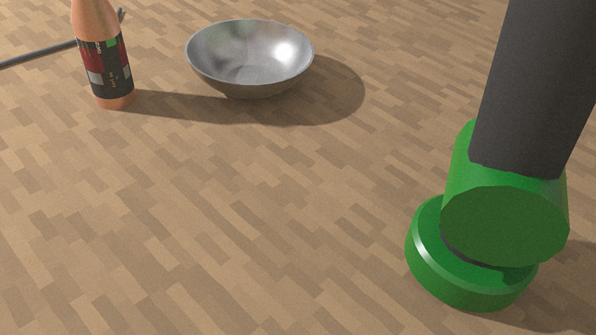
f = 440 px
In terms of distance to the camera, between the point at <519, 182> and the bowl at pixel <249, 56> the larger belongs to the bowl at pixel <249, 56>.
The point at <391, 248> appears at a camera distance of 0.389m.
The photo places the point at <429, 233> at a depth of 0.359m.
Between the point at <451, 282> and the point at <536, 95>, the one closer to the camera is the point at <536, 95>.
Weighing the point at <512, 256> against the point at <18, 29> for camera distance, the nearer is the point at <512, 256>.
